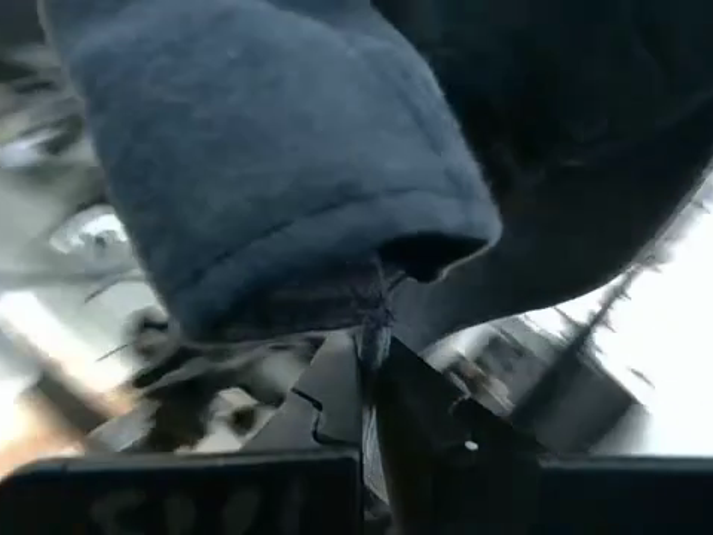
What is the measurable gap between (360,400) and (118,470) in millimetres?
45

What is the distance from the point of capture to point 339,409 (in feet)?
0.23

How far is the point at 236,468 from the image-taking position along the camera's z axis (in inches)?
1.37

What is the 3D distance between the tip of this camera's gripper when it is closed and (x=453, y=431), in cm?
4.6

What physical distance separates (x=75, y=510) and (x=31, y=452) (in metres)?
0.72

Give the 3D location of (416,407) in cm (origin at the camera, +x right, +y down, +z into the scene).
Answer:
(0.9, 2.1, 7.2)

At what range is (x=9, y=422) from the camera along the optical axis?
60.9cm

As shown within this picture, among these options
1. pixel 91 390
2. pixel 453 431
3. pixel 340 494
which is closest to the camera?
pixel 340 494

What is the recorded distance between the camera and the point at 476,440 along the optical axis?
6.2 centimetres

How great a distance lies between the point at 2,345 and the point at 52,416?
0.16m

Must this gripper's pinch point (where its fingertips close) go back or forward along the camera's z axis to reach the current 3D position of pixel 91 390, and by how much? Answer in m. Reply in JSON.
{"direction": "forward", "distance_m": 0.683}

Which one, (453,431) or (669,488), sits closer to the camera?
(669,488)

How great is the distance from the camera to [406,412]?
73 millimetres

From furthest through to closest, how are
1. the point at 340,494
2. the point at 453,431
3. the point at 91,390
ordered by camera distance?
the point at 91,390 → the point at 453,431 → the point at 340,494

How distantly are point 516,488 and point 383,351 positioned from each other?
0.05 meters

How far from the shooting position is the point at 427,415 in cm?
6.9

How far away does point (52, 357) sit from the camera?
31.41 inches

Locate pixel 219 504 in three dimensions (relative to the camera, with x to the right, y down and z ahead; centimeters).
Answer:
(-1.0, 1.8, 3.5)

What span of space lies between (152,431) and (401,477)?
28.10 inches

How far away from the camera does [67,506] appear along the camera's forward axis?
3.4cm

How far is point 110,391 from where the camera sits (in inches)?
32.67

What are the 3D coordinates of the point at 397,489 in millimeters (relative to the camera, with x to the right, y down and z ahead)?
(7, 37, 80)

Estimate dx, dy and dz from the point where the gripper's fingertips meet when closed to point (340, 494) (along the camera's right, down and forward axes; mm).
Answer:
(-4, -3, -74)
